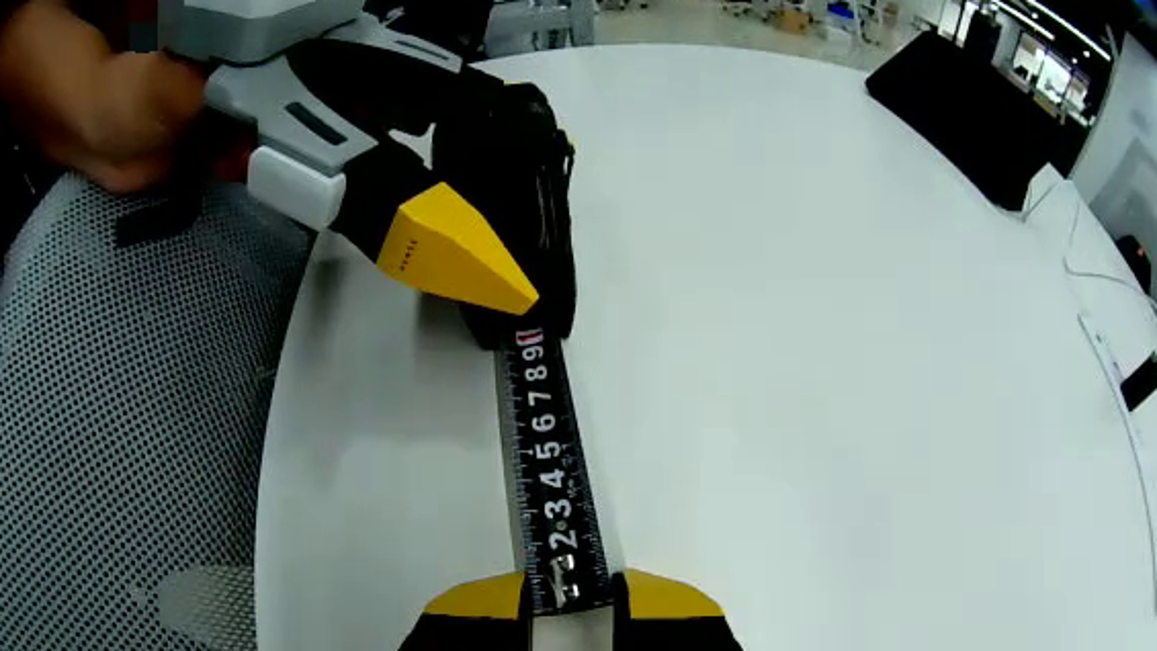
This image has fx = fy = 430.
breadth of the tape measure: 0.02 meters
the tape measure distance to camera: 0.11 meters
